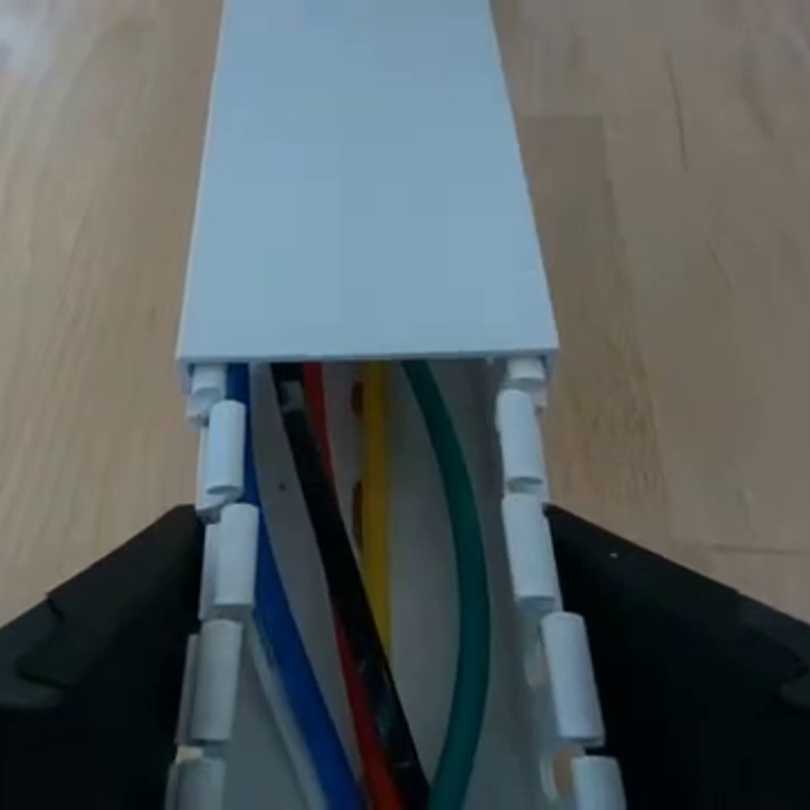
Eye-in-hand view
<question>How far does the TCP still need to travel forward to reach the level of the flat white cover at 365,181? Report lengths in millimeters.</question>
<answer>18 mm</answer>
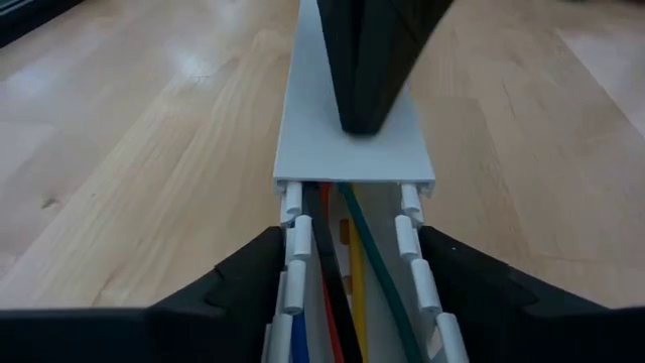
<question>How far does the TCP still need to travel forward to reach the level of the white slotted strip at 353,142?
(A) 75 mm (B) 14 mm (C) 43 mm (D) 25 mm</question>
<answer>B</answer>
